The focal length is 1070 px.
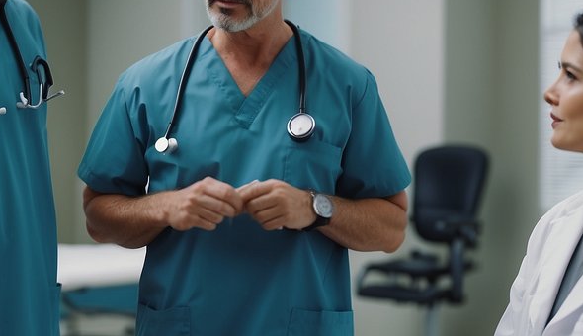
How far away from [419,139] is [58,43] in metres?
2.95

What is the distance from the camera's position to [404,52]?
5663 mm

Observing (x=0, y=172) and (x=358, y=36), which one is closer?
(x=0, y=172)

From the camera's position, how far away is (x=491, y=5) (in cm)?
587

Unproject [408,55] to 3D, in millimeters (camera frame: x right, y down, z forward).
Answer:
(607, -587, 5649)

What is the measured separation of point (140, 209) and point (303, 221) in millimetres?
270

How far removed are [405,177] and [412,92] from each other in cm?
379

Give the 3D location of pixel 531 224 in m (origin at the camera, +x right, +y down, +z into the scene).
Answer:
(1.24, 0.29, 5.69)

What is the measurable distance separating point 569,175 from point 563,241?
403cm

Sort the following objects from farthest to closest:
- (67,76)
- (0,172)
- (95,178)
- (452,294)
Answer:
(67,76) → (452,294) → (95,178) → (0,172)

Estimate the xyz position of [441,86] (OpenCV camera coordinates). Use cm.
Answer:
(76, -42, 552)

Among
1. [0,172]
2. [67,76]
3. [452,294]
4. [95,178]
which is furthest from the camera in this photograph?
[67,76]

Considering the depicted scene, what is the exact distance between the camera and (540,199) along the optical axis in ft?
18.8

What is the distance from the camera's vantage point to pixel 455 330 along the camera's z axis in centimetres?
580

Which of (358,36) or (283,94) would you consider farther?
(358,36)

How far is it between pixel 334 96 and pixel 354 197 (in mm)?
182

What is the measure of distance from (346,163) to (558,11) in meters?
4.11

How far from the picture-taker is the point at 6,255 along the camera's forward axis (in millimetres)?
1565

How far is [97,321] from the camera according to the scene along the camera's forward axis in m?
7.06

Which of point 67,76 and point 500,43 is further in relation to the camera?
point 67,76

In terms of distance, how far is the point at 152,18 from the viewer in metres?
6.78

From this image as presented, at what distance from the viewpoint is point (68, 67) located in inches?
293

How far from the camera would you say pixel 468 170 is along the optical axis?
533 cm
